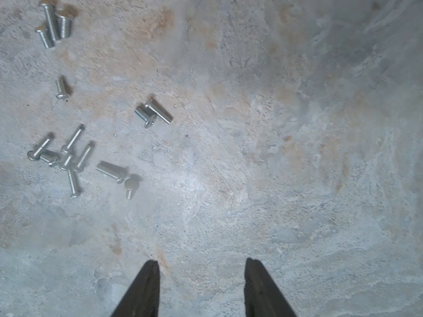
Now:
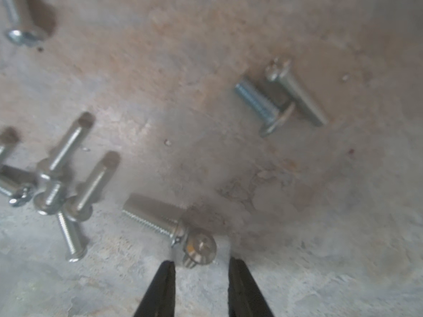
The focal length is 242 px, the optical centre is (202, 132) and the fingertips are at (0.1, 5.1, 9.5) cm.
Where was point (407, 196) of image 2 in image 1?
[217, 154]
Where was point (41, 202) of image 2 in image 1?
[62, 164]
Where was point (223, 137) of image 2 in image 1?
[136, 131]
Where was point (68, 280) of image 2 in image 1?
[70, 217]
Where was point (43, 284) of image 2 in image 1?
[57, 221]
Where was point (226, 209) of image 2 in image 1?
[142, 166]
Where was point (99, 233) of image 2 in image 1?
[86, 184]
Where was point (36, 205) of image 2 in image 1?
[59, 165]
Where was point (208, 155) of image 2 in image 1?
[131, 140]
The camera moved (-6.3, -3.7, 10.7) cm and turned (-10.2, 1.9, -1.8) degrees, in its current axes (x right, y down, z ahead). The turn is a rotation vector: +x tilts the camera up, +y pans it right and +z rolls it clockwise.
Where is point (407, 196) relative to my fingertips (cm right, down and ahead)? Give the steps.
Match in image 1: (217, 154)
Lens distortion: small
With the camera's turn undone = (217, 154) rotated by (10.2, -1.9, 1.8) degrees = (209, 111)
Shift in x = 209 − 407 = -198 px
Pixels from centre = 209 − 202 = 7 px
Depth = (focal length × move right − pixels from centre × move ahead) / shift = (242 × (-6.3) − 7 × 10.7) / (-198) = (-1524.6 − 74.9) / (-198) = -1599.5 / (-198) = 8.1 cm
Right of the camera ≈ 7.0 cm
Down from the camera ≈ 2.0 cm
Offset = (right, down, depth) − fingertips = (7.0, 2.0, 8.1) − (0.1, 5.1, 9.5) = (6.9, -3.1, -1.4) cm
Between the fingers? no
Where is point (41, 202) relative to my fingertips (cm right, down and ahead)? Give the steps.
Match in image 1: (62, 164)
Lens distortion: small
With the camera's turn undone = (62, 164) rotated by (10.2, -1.9, 1.8) degrees = (52, 116)
Shift in y = 116 − 202 = -86 px
Pixels from centre = 116 − 132 = -16 px
Depth = (focal length × move down − pixels from centre × move ahead) / shift = (242 × (-3.7) − (-16) × 10.7) / (-86) = (-895.4 − (-171.2)) / (-86) = -724.2 / (-86) = 8.4 cm
Right of the camera ≈ -5.6 cm
Down from the camera ≈ 2.2 cm
Offset = (right, down, depth) − fingertips = (-5.6, 2.2, 8.4) − (0.1, 5.1, 9.5) = (-5.7, -2.9, -1.1) cm
Between the fingers? no
